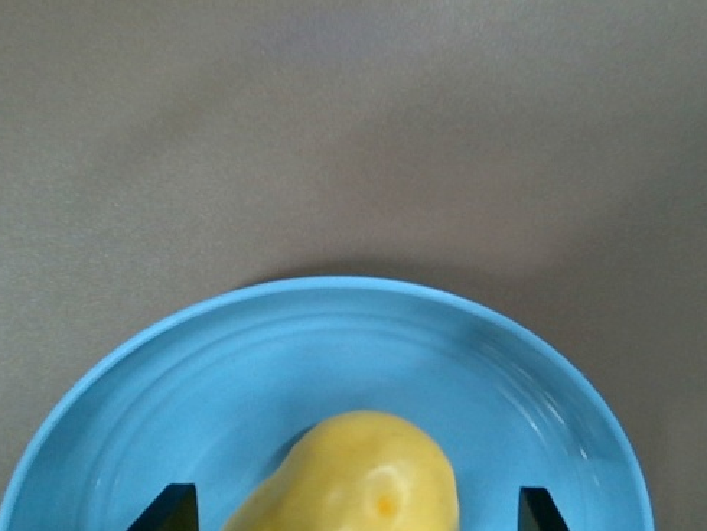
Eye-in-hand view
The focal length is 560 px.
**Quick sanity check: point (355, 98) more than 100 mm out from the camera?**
Yes.

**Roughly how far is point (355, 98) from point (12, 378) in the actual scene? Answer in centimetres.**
I'd say 14 cm.

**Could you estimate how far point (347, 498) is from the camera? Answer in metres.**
That's 0.15 m.

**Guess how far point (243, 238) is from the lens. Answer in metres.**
About 0.18 m.

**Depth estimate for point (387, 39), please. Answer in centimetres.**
I'd estimate 17 cm.

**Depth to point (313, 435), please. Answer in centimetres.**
I'd estimate 16 cm.

